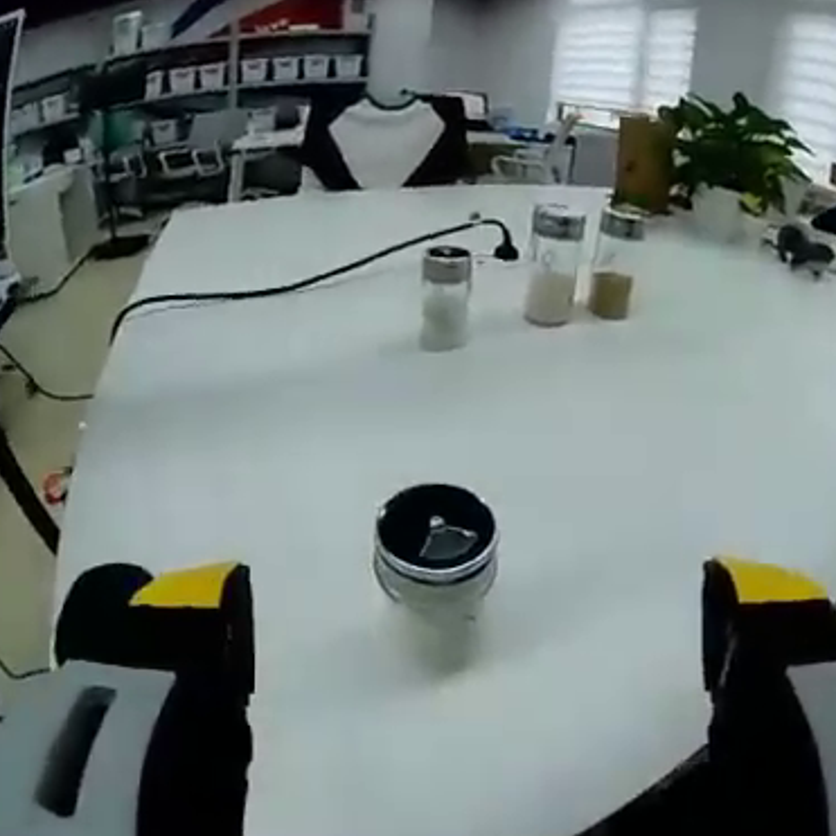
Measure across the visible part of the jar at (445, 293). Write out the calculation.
Actual size ≈ 9.6 cm
Edges: (444, 350), (447, 247)
Size in the image = √((447 - 444)² + (350 - 247)²) = 103 px
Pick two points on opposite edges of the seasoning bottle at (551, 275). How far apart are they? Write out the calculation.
Actual size ≈ 12.7 cm
Edges: (544, 326), (561, 208)
Size in the image = √((561 - 544)² + (326 - 208)²) = 119 px
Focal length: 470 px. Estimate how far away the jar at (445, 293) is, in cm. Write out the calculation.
Distance = focal length · actual size / size in the image = 470 · 9.6 / 103 = 43.8 cm
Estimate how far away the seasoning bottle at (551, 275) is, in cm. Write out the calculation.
Distance = focal length · actual size / size in the image = 470 · 12.7 / 119 = 50.2 cm
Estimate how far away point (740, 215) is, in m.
0.957
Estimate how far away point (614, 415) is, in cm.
37.8
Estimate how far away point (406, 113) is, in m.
1.204
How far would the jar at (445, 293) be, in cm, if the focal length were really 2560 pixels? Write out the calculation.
Distance = focal length · actual size / size in the image = 2560 · 9.6 / 103 = 238.6 cm
